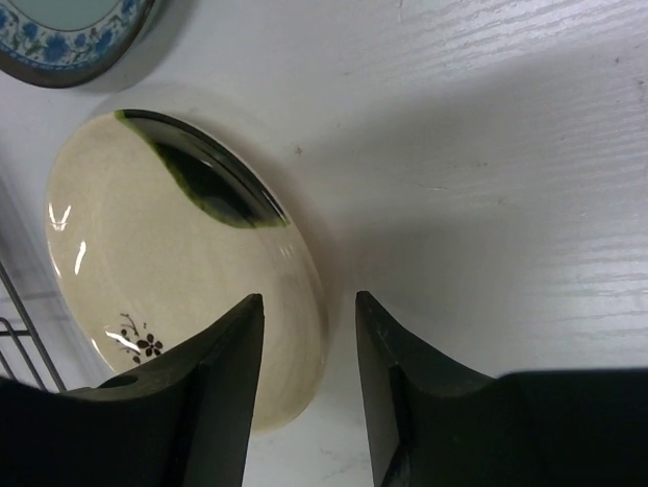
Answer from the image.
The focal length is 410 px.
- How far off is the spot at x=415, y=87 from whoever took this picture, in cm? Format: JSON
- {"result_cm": 12.2}
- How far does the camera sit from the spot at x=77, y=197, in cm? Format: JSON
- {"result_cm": 19.4}
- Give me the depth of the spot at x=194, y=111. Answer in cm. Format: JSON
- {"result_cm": 15.8}
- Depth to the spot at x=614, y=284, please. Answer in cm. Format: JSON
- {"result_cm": 11.8}
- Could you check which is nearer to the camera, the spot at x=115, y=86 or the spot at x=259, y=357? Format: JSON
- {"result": "spot at x=259, y=357"}
